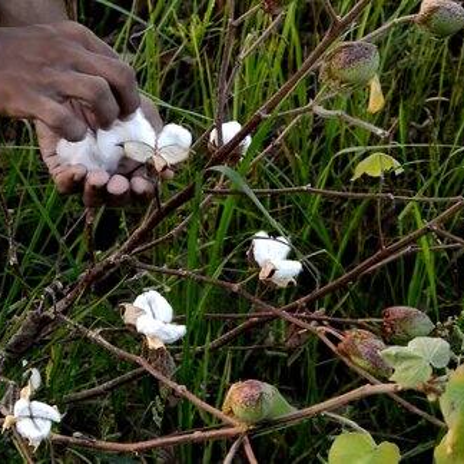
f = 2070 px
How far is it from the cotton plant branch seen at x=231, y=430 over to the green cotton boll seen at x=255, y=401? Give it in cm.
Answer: 5.7
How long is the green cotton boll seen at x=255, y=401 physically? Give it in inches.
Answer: 2.1
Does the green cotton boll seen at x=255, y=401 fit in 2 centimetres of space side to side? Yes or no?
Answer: No.
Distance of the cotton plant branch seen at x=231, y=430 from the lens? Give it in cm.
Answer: 160.0
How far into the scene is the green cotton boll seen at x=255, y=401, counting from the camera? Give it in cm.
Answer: 155.2
